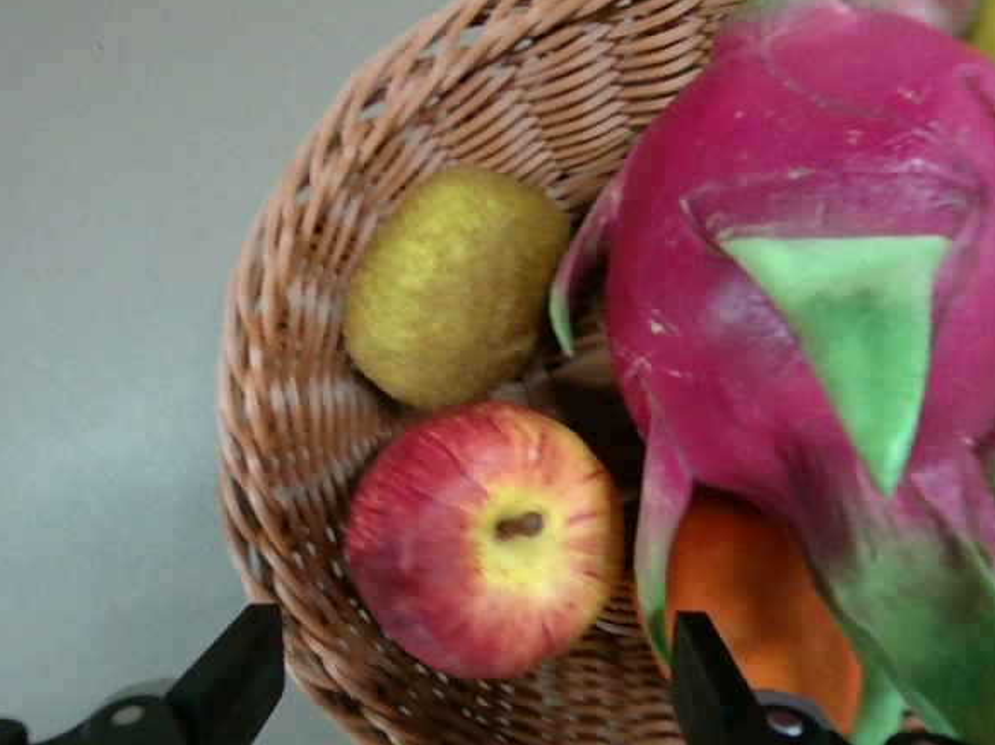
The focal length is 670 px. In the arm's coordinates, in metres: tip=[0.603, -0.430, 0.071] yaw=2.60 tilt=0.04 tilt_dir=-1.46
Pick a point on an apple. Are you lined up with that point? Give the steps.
Apple: pixel (486, 540)
Going straight down, the gripper lands at: (478, 649)
Offset right in the image ~ 0.003 m
Offset up in the image ~ 0.028 m
Image right, in the arm's axes = (cos(yaw), sin(yaw)) = (cos(2.60), sin(2.60)) = (-0.857, 0.516)
Image up, in the arm's axes = (-sin(yaw), cos(yaw)) = (-0.516, -0.857)
Move = offset right * image right + offset up * image up = 0.003 * (-0.857, 0.516) + 0.028 * (-0.516, -0.857) = (-0.017, -0.022) m
New position = tip + move = (0.603, -0.430) + (-0.017, -0.022) = (0.586, -0.452) m
Length of the move = sqrt((-0.017)**2 + (-0.022)**2) = 0.028 m
Lined up (within 0.02 m)? 0.028 >= 0.02, so no
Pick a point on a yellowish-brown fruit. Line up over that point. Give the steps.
Yellowish-brown fruit: pixel (448, 289)
Going straight down, the gripper lands at: (478, 649)
Offset right in the image ~ -0.006 m
Offset up in the image ~ 0.090 m
Image right, in the arm's axes = (cos(yaw), sin(yaw)) = (cos(2.60), sin(2.60)) = (-0.857, 0.516)
Image up, in the arm's axes = (-sin(yaw), cos(yaw)) = (-0.516, -0.857)
Move = offset right * image right + offset up * image up = -0.006 * (-0.857, 0.516) + 0.090 * (-0.516, -0.857) = (-0.041, -0.080) m
New position = tip + move = (0.603, -0.430) + (-0.041, -0.080) = (0.562, -0.510) m
Length of the move = sqrt((-0.041)**2 + (-0.080)**2) = 0.090 m
Lined up before moving (within 0.02 m)? 0.090 >= 0.02, so no
